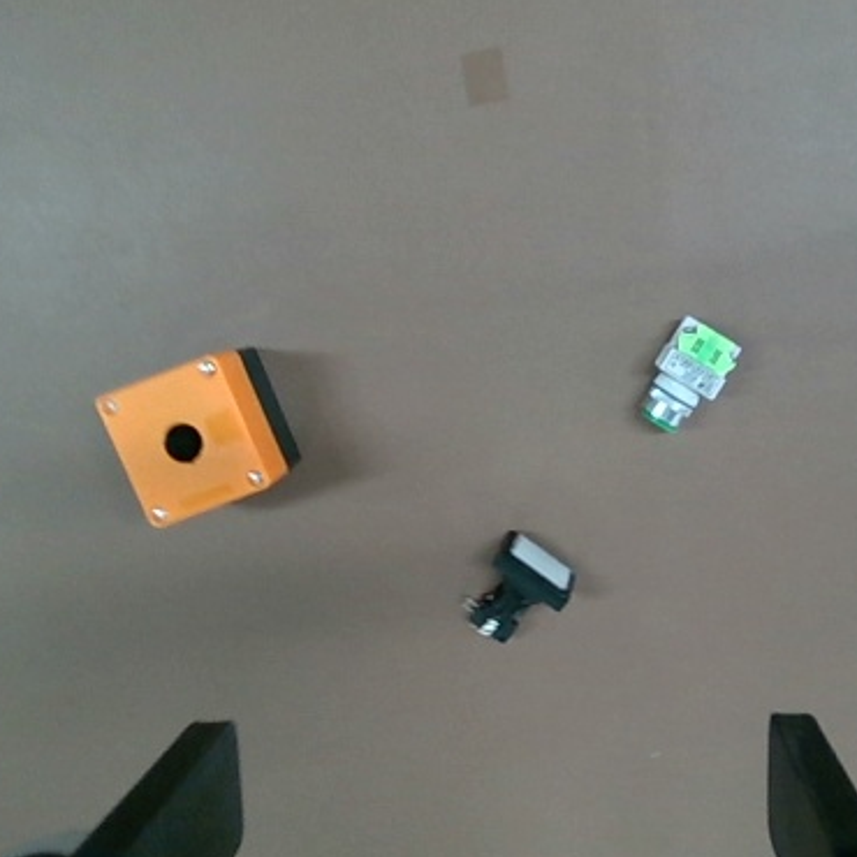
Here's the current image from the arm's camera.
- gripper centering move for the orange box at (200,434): 18.9 centimetres to the left, 1.5 centimetres up
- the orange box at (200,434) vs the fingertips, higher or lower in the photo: higher
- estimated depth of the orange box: 48.6 centimetres
